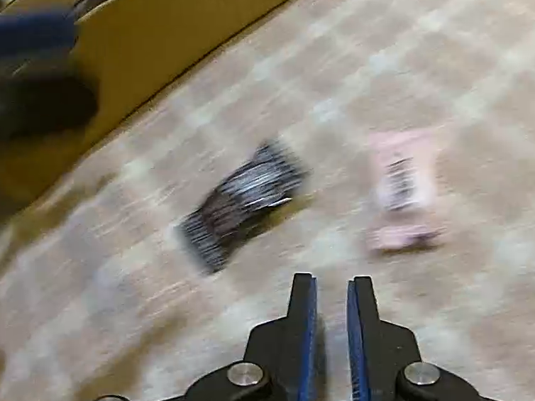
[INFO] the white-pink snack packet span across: 23 mm
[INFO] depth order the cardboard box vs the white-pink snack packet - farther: the cardboard box
